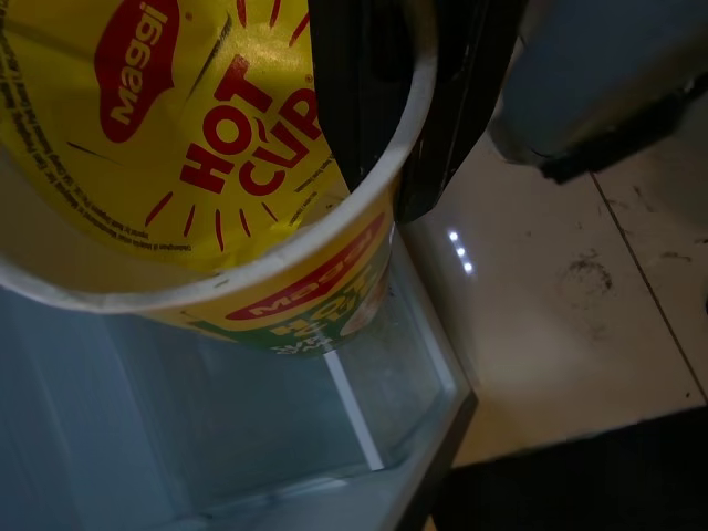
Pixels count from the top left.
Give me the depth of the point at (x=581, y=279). About 22.2 inches
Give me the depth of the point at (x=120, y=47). About 3.7 inches
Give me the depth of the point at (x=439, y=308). About 25.2 inches
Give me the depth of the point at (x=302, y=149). About 4.5 inches
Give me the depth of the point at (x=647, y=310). About 21.2 inches
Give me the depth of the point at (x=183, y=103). About 4.2 inches
